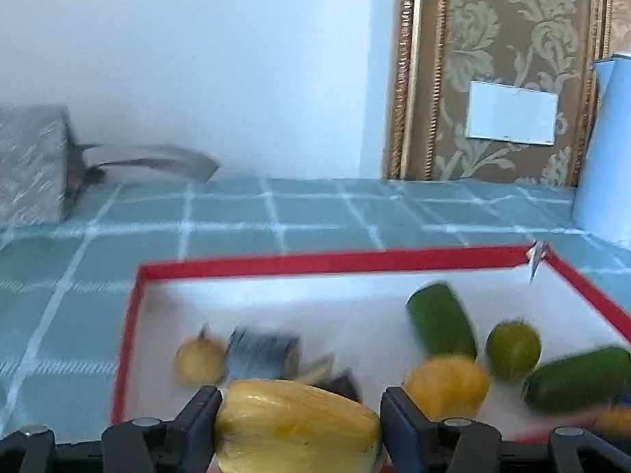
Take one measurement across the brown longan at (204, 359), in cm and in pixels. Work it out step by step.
True size ≈ 2.7 cm
Edge pixels: (174, 359), (224, 359)
Apparent size = 224 - 174 = 50 px
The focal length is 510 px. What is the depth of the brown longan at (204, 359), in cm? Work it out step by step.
Distance = focal length * true size / apparent size = 510 * 2.7 / 50 = 27.5 cm
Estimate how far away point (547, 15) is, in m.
0.684
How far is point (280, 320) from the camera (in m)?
0.338
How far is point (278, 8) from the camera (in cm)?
69.7
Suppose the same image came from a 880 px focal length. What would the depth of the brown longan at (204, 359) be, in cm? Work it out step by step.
Distance = focal length * true size / apparent size = 880 * 2.7 / 50 = 47.5 cm
